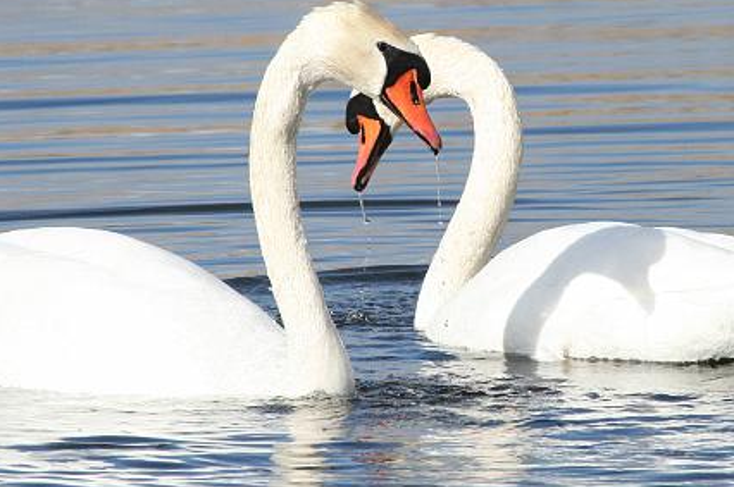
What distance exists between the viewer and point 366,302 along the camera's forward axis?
22864mm

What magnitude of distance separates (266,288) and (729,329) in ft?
13.8

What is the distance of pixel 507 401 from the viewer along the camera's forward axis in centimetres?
1850

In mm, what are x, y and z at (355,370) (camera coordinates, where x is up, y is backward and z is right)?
(-497, -19943, -44)

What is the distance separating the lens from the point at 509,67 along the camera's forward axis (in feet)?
109

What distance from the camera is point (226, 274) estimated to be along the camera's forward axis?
23545 millimetres

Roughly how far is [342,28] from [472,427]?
144 cm

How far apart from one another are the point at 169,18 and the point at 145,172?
382 inches

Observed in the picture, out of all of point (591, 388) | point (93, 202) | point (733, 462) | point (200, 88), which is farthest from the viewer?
point (200, 88)

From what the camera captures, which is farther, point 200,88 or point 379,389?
point 200,88

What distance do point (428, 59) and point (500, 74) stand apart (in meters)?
0.51

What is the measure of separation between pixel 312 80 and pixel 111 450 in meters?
1.72

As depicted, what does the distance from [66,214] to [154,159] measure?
9.33ft

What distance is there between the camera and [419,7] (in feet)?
122

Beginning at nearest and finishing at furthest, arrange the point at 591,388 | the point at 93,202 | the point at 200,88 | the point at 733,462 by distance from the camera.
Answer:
the point at 733,462, the point at 591,388, the point at 93,202, the point at 200,88

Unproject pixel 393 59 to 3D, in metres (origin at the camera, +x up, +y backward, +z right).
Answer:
(0.63, -17.48, 0.09)

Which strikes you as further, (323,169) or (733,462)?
(323,169)

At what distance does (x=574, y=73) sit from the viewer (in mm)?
32635

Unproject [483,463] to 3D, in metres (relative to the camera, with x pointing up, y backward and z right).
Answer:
(-0.70, -16.20, 0.37)

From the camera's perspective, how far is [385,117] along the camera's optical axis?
2067 cm

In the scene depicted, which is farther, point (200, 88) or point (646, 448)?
point (200, 88)

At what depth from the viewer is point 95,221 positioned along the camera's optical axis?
25822 millimetres

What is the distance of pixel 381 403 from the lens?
60.4 ft
